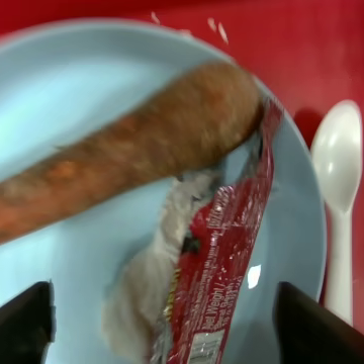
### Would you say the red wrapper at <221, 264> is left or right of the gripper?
right

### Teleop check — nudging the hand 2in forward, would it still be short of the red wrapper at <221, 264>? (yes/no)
no

